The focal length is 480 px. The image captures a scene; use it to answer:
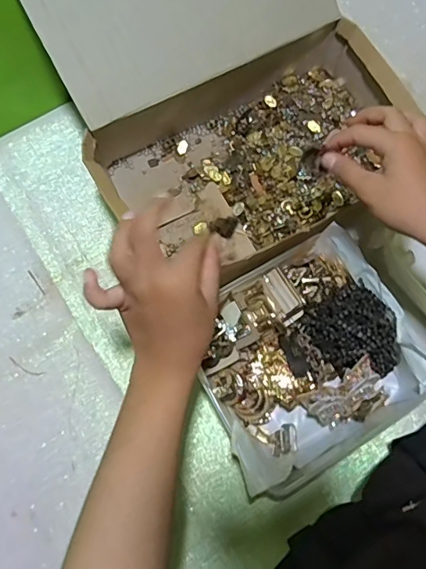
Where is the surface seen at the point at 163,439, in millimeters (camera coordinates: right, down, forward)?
(-33, 108, 350)

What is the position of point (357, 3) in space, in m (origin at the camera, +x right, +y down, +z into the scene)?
(0.207, -0.403, 0.656)

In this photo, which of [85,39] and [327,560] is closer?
[327,560]

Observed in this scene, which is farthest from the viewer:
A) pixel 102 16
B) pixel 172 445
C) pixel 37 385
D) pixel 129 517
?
pixel 37 385

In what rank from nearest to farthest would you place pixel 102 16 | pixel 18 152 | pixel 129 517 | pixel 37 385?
pixel 129 517 → pixel 102 16 → pixel 37 385 → pixel 18 152

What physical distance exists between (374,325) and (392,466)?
0.129 metres

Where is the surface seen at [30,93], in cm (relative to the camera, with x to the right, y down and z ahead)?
(-20.6, -21.8, 55.3)

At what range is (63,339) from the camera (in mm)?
552

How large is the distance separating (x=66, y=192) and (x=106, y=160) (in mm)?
65

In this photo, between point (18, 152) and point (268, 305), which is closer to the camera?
point (268, 305)

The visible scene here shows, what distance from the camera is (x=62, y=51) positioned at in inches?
18.21

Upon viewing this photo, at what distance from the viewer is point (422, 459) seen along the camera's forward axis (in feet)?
1.384

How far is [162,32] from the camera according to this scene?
48.3 cm

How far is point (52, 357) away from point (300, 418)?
277 millimetres

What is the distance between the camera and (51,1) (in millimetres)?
447

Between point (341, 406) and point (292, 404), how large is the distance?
1.89 inches

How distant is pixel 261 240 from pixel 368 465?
0.266 meters

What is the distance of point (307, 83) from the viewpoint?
603 mm

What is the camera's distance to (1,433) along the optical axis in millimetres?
530

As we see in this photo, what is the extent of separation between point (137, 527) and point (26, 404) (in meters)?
0.269

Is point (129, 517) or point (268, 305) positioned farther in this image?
point (268, 305)

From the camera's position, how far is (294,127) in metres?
0.583

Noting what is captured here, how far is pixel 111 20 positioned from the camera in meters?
0.467
